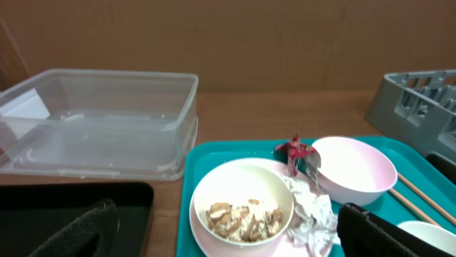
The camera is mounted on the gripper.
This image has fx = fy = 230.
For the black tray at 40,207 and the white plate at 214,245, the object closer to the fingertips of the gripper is the white plate.
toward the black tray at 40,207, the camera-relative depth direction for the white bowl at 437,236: farther
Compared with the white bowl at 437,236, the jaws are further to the left in the image.
